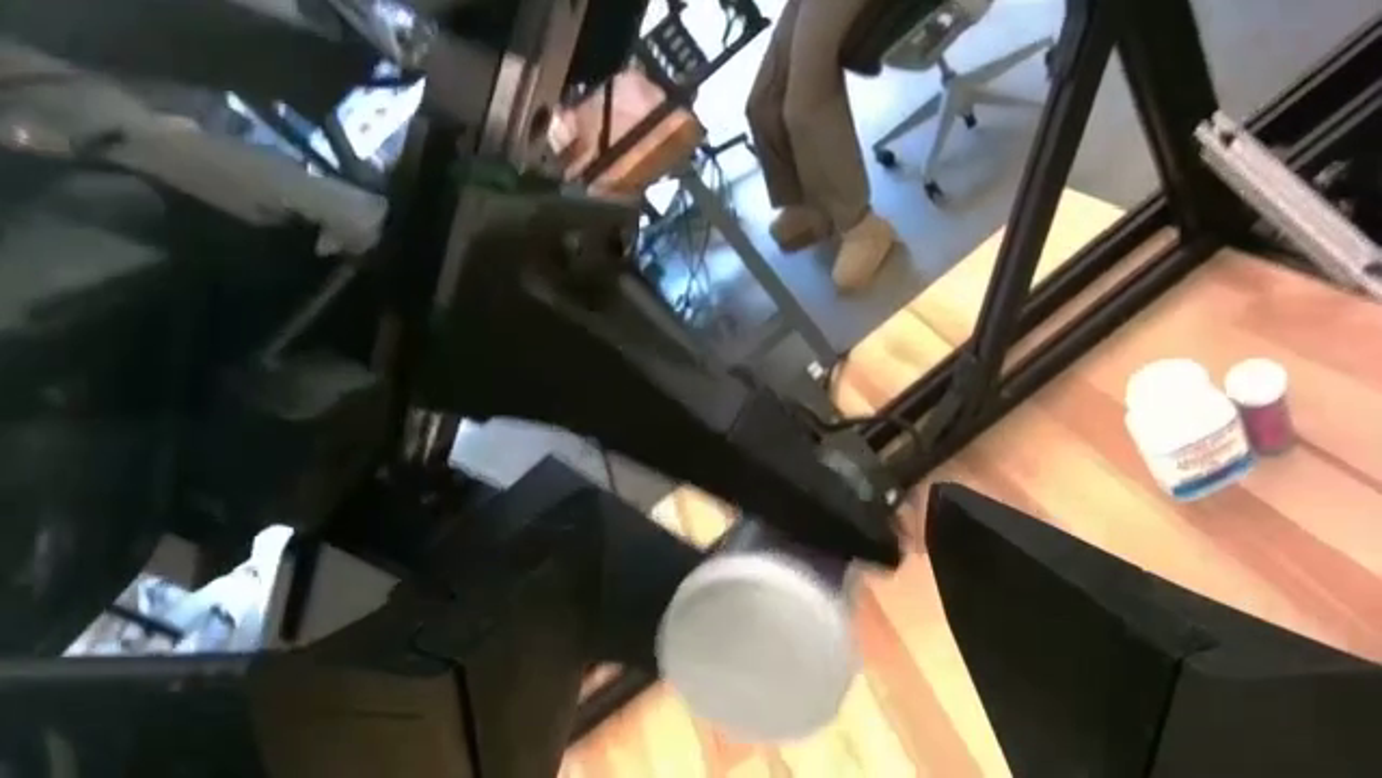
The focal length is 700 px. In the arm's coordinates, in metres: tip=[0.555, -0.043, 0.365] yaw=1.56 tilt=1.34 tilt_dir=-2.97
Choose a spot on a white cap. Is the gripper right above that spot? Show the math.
White cap: pixel (756, 636)
Spot straight below the gripper: (762, 517)
Gap right in the picture ≈ -0.005 m
Gap up in the picture ≈ -0.017 m
Picture right, in the arm's axes = (cos(yaw), sin(yaw)) = (cos(1.56), sin(1.56)) = (0.011, 1.000)
Picture up, in the arm's axes = (-sin(yaw), cos(yaw)) = (-1.000, 0.011)
Move = gap right * picture right + gap up * picture up = -0.005 * (0.011, 1.000) + (-0.017) * (-1.000, 0.011) = (0.017, -0.005) m
Target = tip + move = (0.555, -0.043) + (0.017, -0.005) = (0.572, -0.048) m
Distance to move = sqrt(0.017^2 + (-0.005)^2) = 0.018 m
Lined up (within 0.02 m)? 0.018 < 0.02, so yes
